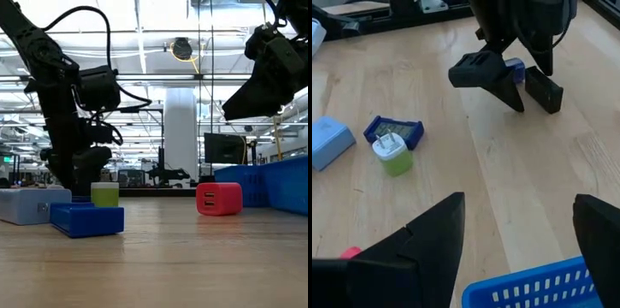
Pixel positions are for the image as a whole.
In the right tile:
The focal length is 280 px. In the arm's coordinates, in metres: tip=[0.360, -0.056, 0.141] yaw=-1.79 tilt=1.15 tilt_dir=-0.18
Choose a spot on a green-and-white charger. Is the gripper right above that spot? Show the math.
Green-and-white charger: pixel (391, 156)
Spot straight below the gripper: (519, 281)
Gap right in the image: about -0.119 m
Gap up in the image: about 0.132 m
Image right, in the arm's axes = (cos(yaw), sin(yaw)) = (cos(-1.79), sin(-1.79)) = (-0.217, -0.976)
Image up, in the arm's axes = (-sin(yaw), cos(yaw)) = (0.976, -0.217)
Move = gap right * image right + gap up * image up = -0.119 * (-0.217, -0.976) + 0.132 * (0.976, -0.217) = (0.155, 0.087) m
Goal = tip + move = (0.360, -0.056) + (0.155, 0.087) = (0.515, 0.031) m
Distance to move = sqrt(0.155^2 + 0.087^2) = 0.178 m
Lined up (within 0.02 m)? 0.178 >= 0.02, so no
